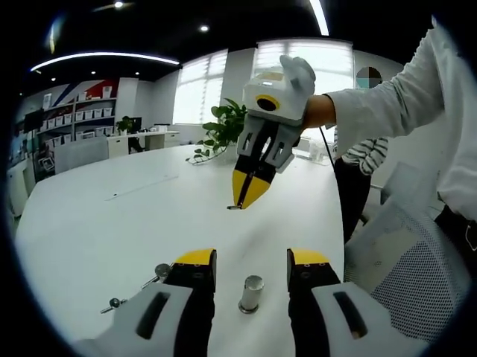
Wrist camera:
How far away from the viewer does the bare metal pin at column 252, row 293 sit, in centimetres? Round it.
I'd say 13 centimetres.
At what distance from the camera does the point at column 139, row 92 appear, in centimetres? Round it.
Looks like 364 centimetres.
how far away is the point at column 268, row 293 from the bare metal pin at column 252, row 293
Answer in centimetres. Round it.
Somewhere around 7 centimetres.
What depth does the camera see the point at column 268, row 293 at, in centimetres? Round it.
The camera is 18 centimetres from the point at column 268, row 293.
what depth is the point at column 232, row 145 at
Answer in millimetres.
About 818 millimetres.
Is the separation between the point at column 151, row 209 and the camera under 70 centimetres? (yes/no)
yes
